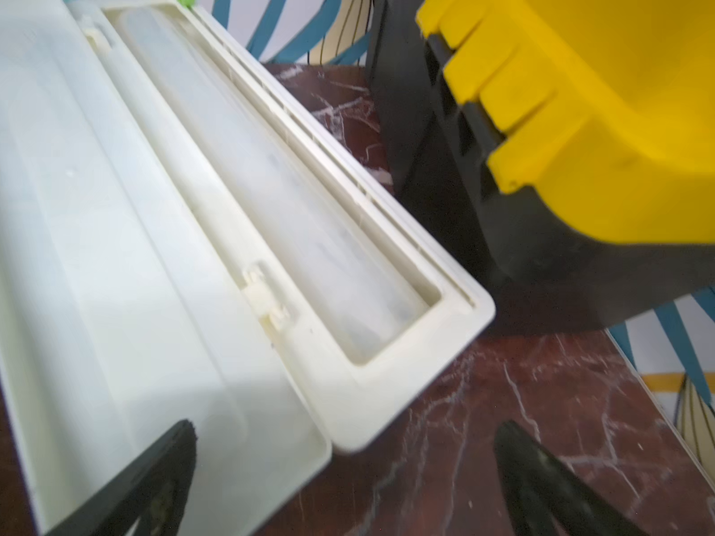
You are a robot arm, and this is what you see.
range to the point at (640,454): 20 centimetres
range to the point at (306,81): 36 centimetres
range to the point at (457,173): 15 centimetres
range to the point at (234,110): 19 centimetres
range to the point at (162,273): 12 centimetres
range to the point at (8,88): 14 centimetres
